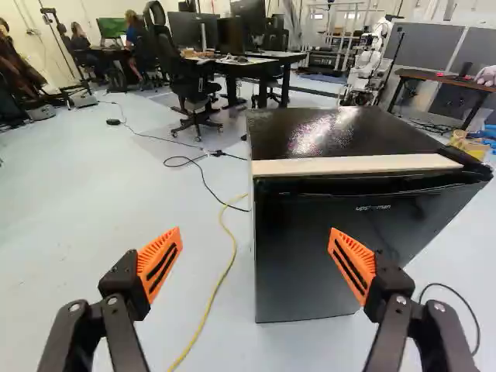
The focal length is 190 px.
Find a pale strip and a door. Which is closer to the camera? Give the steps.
Pale strip: pixel (357, 165), depth: about 35.7 cm
Door: pixel (302, 256), depth: about 46.0 cm
Depths: 35.7 < 46.0
Answer: pale strip
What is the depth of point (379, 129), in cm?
48.9
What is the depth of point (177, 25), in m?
1.653
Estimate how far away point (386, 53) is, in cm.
246.9
